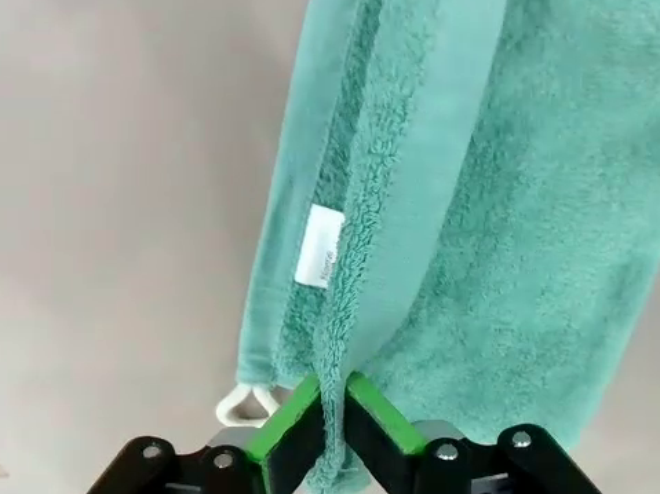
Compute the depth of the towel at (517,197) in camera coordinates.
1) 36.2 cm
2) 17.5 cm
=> 2) 17.5 cm
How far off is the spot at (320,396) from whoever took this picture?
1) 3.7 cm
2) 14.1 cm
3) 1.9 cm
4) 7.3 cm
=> 2) 14.1 cm
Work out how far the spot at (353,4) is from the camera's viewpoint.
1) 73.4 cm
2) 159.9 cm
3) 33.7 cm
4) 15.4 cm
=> 4) 15.4 cm
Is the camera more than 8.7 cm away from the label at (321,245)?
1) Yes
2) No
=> 1) Yes
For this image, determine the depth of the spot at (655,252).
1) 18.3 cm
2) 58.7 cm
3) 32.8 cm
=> 1) 18.3 cm
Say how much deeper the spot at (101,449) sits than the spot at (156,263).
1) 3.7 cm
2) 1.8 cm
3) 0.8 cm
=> 1) 3.7 cm
